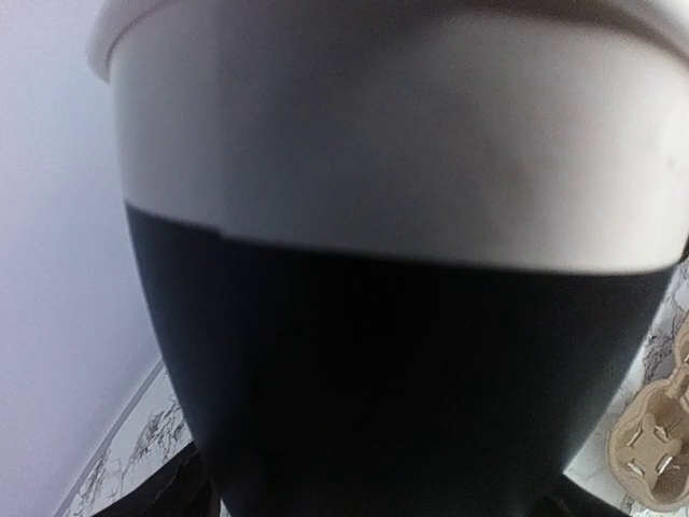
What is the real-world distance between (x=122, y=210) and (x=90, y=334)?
196 millimetres

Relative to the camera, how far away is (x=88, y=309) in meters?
0.440

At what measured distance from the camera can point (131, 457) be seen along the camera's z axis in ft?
1.416

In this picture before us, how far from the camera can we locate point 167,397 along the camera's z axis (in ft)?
1.568

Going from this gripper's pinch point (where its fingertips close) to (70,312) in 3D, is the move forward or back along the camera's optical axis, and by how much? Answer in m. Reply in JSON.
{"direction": "forward", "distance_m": 0.326}

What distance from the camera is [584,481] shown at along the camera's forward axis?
242 millimetres

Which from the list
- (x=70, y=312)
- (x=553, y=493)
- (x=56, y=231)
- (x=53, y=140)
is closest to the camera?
(x=553, y=493)

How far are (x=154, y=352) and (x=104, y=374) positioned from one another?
96 mm

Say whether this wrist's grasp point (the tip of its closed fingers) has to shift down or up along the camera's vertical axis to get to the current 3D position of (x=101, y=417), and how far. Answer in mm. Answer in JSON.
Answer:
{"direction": "down", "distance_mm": 204}

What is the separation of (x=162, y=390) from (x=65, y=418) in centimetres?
19.1

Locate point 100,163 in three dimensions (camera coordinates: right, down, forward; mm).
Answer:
(-344, -141, 404)

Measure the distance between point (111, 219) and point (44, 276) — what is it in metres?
0.129

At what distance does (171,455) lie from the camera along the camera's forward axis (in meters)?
0.414

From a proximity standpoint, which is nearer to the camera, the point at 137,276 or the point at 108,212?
the point at 108,212

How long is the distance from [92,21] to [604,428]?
75.7 centimetres

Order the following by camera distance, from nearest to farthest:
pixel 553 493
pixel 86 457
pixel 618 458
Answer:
pixel 553 493
pixel 618 458
pixel 86 457

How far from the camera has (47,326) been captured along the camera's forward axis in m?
0.394

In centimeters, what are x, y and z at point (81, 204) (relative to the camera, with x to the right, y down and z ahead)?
(-37.0, -8.5, 39.9)

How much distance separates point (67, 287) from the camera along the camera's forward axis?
0.408 meters

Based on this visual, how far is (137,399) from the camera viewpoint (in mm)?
502

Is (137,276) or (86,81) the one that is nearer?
(86,81)

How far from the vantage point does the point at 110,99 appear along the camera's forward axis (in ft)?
1.260

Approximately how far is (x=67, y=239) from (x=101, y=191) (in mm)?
84

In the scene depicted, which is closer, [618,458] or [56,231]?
[618,458]

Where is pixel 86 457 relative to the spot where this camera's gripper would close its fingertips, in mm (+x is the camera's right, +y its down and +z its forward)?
(-465, 282, 367)

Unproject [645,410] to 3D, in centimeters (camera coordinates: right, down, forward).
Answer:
(25.4, 12.5, 22.6)

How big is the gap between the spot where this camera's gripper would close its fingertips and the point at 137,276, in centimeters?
51.7
